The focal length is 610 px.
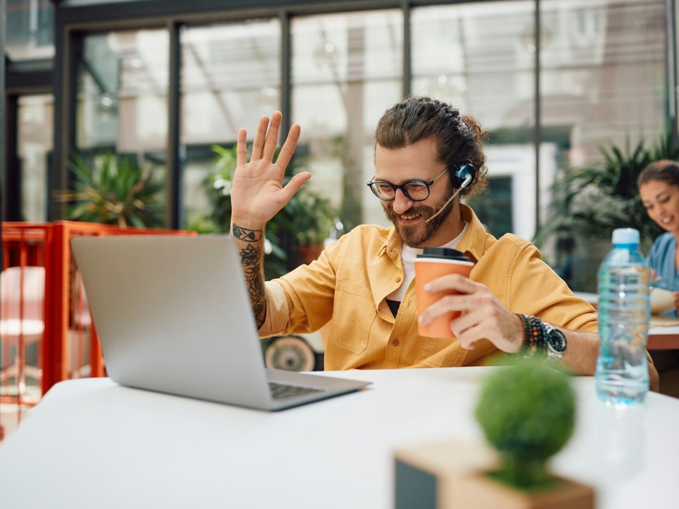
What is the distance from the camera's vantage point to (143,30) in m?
5.87

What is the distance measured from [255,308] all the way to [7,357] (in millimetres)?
4103

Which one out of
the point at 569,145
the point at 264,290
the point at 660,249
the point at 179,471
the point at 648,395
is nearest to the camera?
the point at 179,471

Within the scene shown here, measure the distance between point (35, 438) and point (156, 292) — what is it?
25 centimetres

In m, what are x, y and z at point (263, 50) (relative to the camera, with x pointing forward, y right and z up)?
(5.65, -0.71, 1.90)

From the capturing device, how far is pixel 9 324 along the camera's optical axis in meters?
3.60

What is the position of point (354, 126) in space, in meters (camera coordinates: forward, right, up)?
(5.45, 0.14, 1.15)

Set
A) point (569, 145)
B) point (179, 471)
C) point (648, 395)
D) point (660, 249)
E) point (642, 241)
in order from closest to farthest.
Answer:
point (179, 471), point (648, 395), point (660, 249), point (642, 241), point (569, 145)

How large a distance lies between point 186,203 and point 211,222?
0.51 m

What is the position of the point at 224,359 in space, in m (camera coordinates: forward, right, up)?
(0.85, -0.16, -0.15)

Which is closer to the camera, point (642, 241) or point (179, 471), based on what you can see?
point (179, 471)

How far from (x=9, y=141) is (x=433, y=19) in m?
4.26

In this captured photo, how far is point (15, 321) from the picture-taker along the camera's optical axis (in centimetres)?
366

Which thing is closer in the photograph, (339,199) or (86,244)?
(86,244)

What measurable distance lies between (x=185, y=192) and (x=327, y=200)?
4.53ft

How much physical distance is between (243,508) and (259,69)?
217 inches

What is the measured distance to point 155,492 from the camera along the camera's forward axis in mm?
609

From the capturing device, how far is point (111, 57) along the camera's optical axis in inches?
233

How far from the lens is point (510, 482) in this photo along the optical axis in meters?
0.43

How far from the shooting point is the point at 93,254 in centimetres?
99

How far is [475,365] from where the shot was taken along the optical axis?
1.41 metres

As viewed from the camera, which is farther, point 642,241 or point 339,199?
point 339,199

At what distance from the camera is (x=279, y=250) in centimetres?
491
